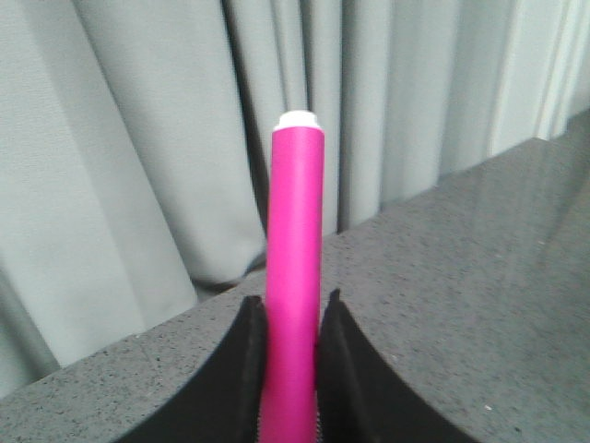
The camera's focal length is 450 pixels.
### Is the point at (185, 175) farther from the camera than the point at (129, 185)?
Yes.

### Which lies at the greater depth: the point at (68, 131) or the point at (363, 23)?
The point at (363, 23).

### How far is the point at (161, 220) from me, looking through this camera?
About 380mm.

